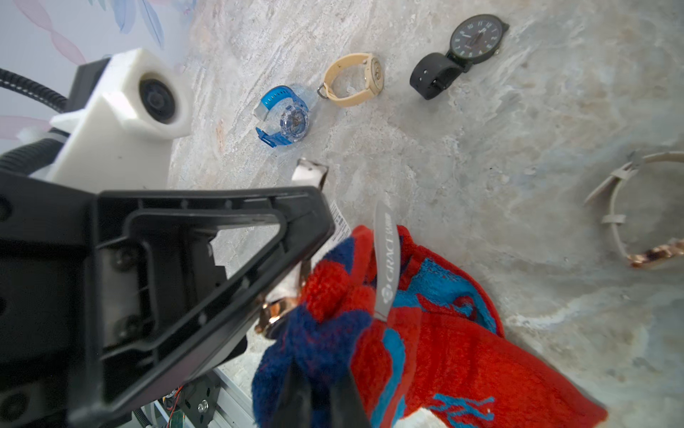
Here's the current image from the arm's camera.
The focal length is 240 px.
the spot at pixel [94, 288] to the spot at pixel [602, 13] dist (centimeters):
33
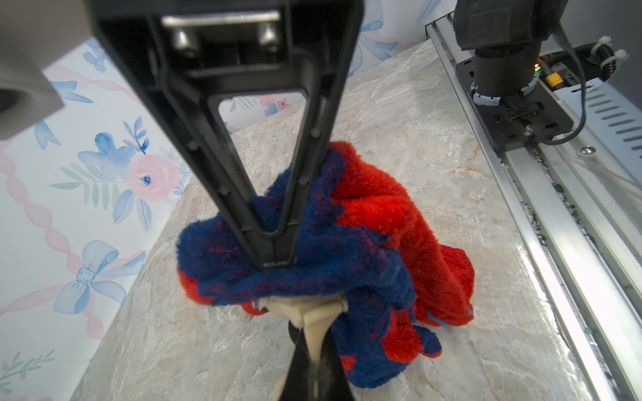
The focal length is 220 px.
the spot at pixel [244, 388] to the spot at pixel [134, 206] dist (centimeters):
53
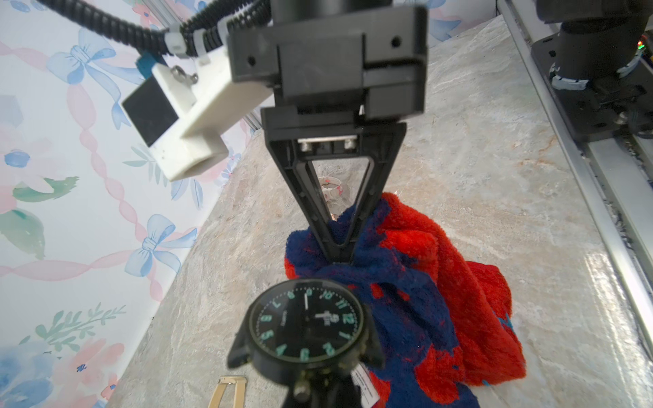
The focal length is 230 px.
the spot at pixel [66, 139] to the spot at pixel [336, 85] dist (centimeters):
63
